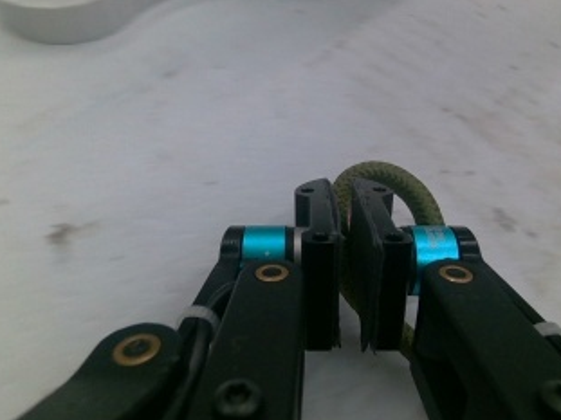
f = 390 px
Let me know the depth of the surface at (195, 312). Somewhere near 72 mm.
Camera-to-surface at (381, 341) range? 83 mm.
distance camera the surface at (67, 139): Roughly 141 mm from the viewpoint.
